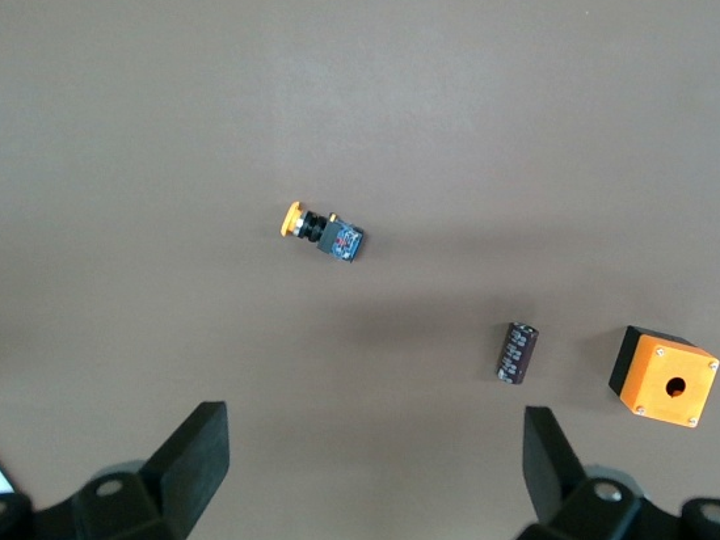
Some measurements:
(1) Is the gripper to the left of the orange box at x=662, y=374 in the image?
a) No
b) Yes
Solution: b) Yes
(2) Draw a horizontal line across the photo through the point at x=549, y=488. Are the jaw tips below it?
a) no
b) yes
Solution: a) no
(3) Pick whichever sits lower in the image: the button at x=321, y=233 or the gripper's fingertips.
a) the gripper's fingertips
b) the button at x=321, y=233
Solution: a) the gripper's fingertips
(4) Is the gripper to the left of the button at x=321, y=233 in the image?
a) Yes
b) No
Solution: b) No
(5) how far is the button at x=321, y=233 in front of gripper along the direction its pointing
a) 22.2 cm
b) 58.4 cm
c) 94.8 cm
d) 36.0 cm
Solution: d) 36.0 cm
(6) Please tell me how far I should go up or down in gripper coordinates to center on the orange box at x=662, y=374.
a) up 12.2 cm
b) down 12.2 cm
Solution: b) down 12.2 cm
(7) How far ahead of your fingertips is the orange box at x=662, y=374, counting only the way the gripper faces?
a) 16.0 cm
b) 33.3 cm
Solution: b) 33.3 cm
